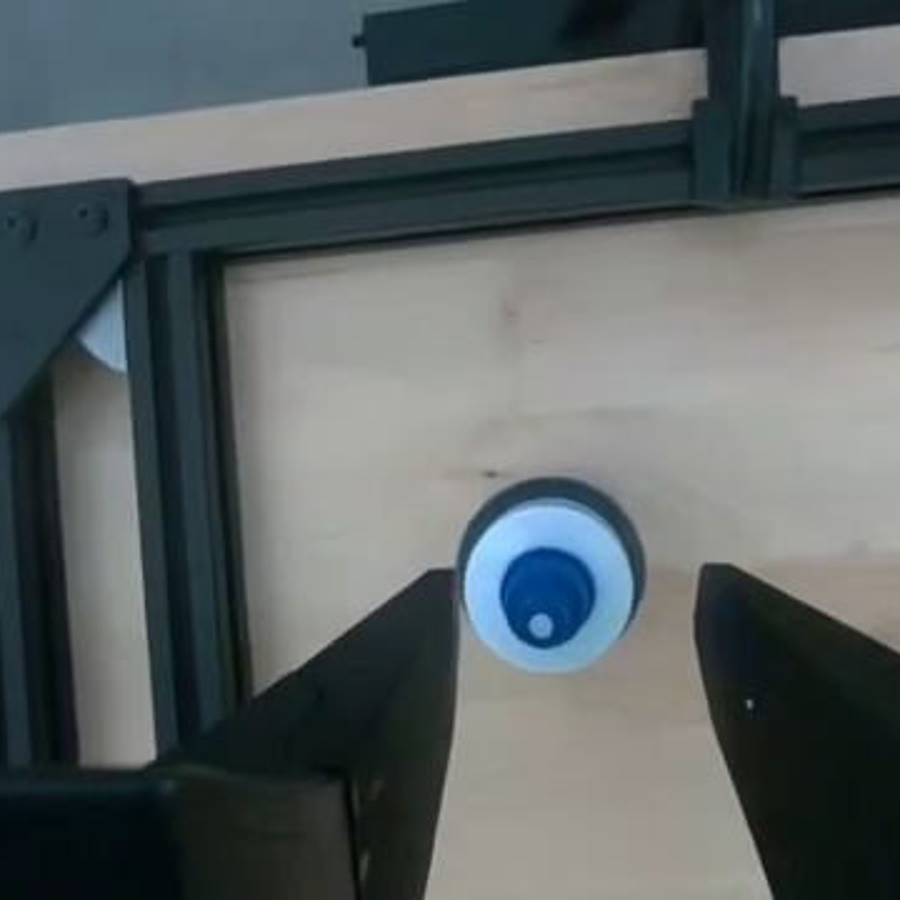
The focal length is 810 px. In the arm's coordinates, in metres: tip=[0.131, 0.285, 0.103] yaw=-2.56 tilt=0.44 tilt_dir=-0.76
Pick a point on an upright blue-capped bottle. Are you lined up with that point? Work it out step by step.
Upright blue-capped bottle: pixel (548, 576)
Spot straight below the gripper: (590, 588)
Error right in the image ≈ -0.007 m
Error up in the image ≈ 0.002 m
Image right, in the arm's axes = (cos(yaw), sin(yaw)) = (cos(-2.56), sin(-2.56)) = (-0.836, -0.549)
Image up, in the arm's axes = (-sin(yaw), cos(yaw)) = (0.549, -0.836)
Move = error right × image right + error up × image up = -0.007 × (-0.836, -0.549) + 0.002 × (0.549, -0.836) = (0.007, 0.002) m
Target = tip + move = (0.131, 0.285) + (0.007, 0.002) = (0.138, 0.287) m
Distance to move = √(0.007² + 0.002²) = 0.007 m
Lined up (within 0.02 m)? 0.007 < 0.02, so yes
